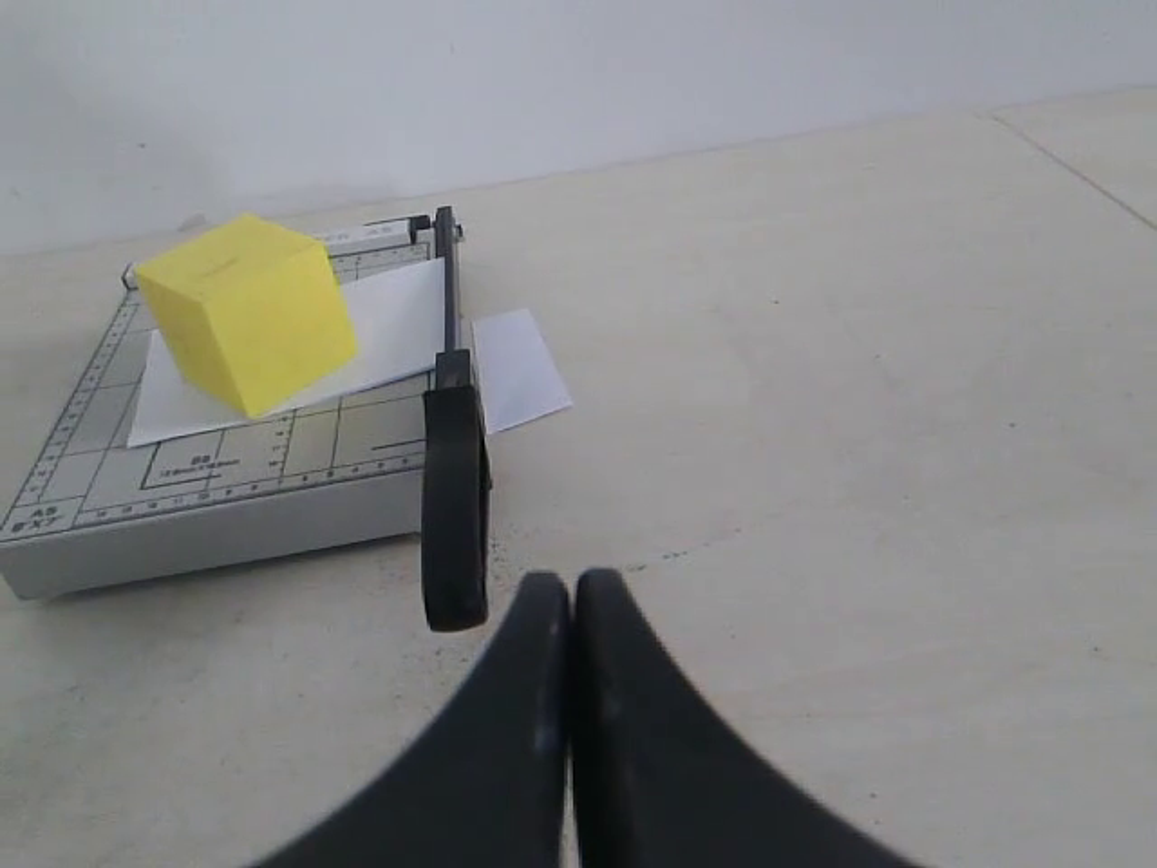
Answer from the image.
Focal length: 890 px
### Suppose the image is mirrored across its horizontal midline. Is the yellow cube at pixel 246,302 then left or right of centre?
left

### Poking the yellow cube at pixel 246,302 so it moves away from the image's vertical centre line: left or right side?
right

